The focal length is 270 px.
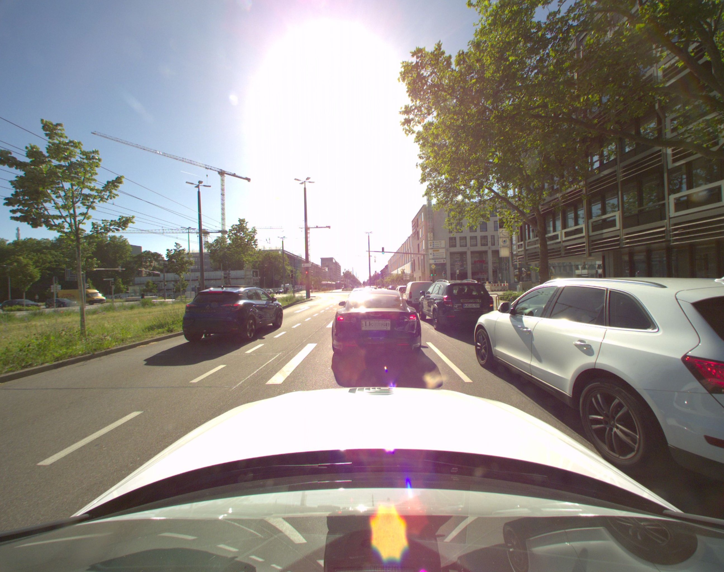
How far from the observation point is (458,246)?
6681 centimetres

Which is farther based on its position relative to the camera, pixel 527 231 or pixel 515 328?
pixel 527 231

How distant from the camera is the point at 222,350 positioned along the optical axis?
259 inches

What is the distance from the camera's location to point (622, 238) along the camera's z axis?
16.7 meters

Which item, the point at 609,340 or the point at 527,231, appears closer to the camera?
the point at 609,340

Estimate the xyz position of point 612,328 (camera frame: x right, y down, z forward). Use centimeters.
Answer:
(222, 40, 245)

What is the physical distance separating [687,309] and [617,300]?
526 millimetres

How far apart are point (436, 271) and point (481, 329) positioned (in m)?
67.6

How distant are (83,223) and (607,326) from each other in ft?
38.2

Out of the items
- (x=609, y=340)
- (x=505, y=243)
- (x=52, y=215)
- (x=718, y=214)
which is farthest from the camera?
(x=505, y=243)

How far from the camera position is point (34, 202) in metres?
6.83

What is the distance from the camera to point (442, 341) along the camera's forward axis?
7.26 m

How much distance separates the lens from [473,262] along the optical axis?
229 ft

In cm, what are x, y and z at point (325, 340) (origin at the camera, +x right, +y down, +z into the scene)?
(-117, 157, 762)

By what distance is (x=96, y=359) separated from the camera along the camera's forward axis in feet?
19.5

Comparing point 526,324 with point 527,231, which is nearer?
point 526,324

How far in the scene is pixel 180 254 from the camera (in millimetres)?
27204

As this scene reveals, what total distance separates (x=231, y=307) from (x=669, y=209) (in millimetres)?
20905

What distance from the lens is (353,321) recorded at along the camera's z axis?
17.8 feet

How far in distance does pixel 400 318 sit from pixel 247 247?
15.5m

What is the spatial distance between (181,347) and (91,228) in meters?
4.57

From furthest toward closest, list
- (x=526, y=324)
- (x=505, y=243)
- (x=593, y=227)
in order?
(x=505, y=243)
(x=593, y=227)
(x=526, y=324)

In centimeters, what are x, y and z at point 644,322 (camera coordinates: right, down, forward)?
(228, 31, 223)
